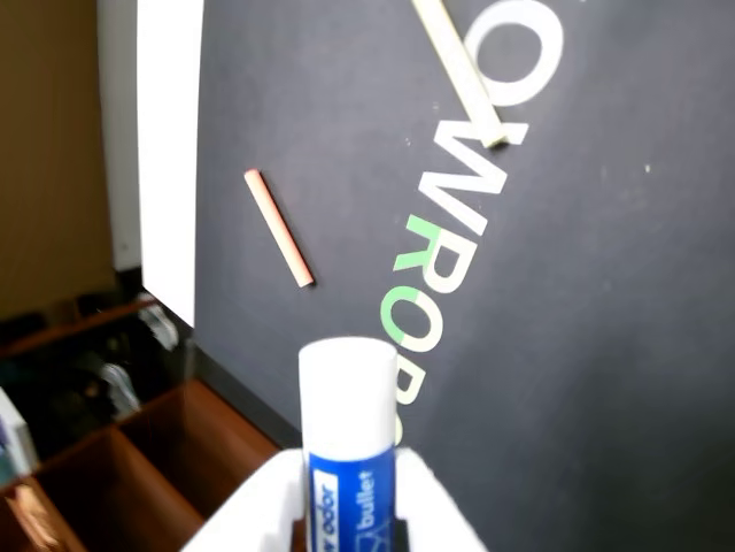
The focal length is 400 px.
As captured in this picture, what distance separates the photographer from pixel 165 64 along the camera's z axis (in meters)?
0.286

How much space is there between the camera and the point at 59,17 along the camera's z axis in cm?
33.5

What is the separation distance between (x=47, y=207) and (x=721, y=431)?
0.535 meters

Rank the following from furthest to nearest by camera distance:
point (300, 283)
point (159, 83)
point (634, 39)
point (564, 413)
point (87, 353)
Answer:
point (87, 353)
point (159, 83)
point (300, 283)
point (564, 413)
point (634, 39)

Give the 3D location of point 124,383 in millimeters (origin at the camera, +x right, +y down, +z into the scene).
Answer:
(-1052, 445, 1750)

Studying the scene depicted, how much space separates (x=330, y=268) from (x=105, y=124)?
0.326 m

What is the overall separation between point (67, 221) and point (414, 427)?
412mm

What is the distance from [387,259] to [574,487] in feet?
0.484

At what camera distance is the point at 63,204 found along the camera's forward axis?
40.9cm

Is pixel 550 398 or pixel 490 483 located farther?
pixel 490 483

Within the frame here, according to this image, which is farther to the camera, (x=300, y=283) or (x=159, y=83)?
(x=159, y=83)

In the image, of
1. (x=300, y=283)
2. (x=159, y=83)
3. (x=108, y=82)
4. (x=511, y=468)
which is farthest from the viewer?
(x=108, y=82)

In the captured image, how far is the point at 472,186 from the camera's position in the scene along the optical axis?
0.184 metres

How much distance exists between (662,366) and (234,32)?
0.281m

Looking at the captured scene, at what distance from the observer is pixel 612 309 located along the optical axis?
0.165 meters

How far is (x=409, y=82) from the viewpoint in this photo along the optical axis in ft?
0.617

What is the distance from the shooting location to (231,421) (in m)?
1.568

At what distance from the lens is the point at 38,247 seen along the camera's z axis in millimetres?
407

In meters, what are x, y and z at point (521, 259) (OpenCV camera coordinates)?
(0.071, -0.010, 0.180)

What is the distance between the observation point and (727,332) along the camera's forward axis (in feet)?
0.474

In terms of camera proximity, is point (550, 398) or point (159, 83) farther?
point (159, 83)

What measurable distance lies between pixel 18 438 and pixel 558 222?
5.796 ft

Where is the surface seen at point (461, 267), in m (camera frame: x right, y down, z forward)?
(0.048, -0.007, 0.199)
